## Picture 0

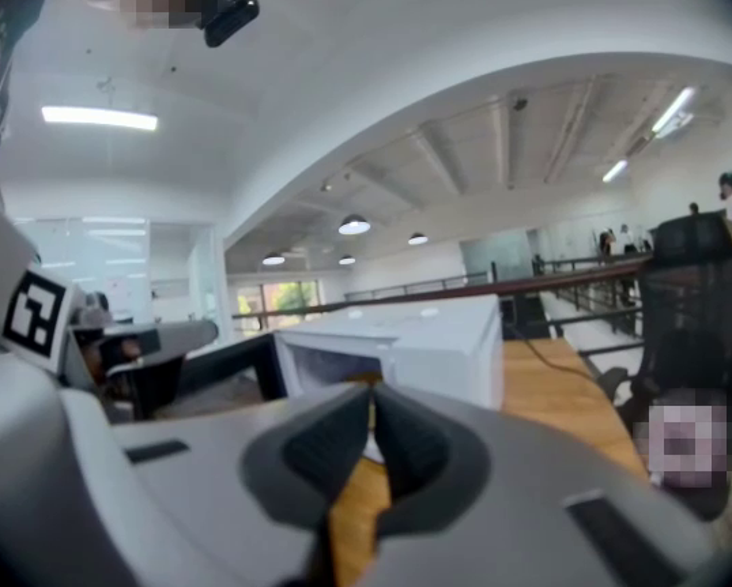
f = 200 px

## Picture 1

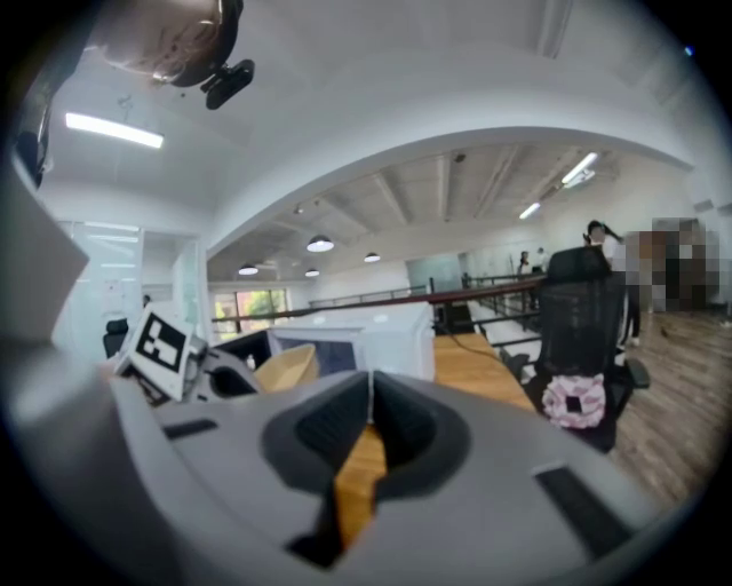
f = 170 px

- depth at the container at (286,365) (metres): 0.33
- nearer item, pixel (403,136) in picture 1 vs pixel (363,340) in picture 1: pixel (363,340) in picture 1
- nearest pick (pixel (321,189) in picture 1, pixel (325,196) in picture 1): pixel (321,189) in picture 1
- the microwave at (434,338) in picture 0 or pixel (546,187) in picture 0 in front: microwave at (434,338) in picture 0
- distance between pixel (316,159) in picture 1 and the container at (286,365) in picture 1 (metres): 1.79
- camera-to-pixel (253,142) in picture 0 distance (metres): 2.17
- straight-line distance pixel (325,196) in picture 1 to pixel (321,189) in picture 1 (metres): 2.78
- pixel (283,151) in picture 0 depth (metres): 1.74
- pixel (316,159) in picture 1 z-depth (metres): 1.41
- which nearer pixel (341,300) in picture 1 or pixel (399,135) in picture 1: pixel (399,135) in picture 1
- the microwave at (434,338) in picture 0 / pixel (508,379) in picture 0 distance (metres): 0.48
